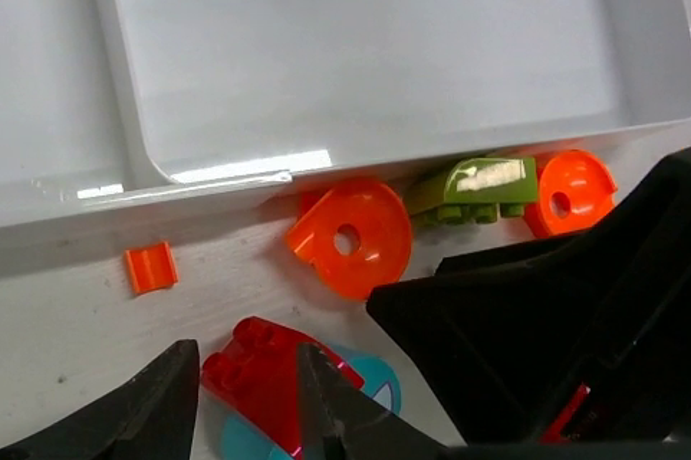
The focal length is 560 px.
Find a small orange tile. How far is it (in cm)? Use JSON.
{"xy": [150, 263], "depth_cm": 20.7}
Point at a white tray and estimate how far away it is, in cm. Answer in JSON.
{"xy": [267, 61], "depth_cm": 22.7}
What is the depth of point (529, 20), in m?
0.28
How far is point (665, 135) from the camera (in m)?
0.30
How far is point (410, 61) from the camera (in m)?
0.25
